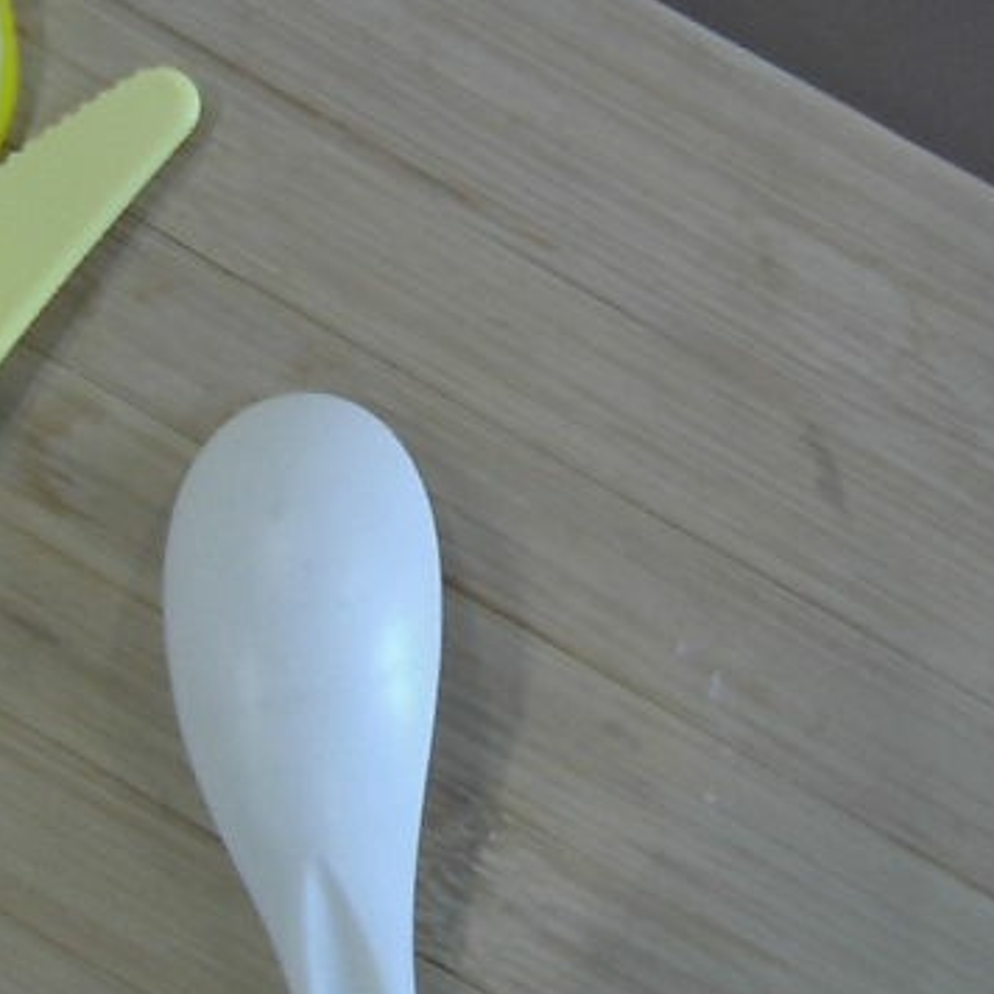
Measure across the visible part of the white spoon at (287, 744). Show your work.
Real size ≈ 3.2 cm
Edges: (185, 744), (428, 744)
Apparent size = 428 - 185 = 243 px
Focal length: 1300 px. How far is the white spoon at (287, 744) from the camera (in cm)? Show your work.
Depth = focal length * real size / apparent size = 1300 * 3.2 / 243 = 17.1 cm
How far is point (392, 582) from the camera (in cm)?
17.1
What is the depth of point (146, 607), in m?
0.184
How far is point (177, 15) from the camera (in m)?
0.190
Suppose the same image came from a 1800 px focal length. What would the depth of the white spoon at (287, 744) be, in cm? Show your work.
Depth = focal length * real size / apparent size = 1800 * 3.2 / 243 = 23.7 cm
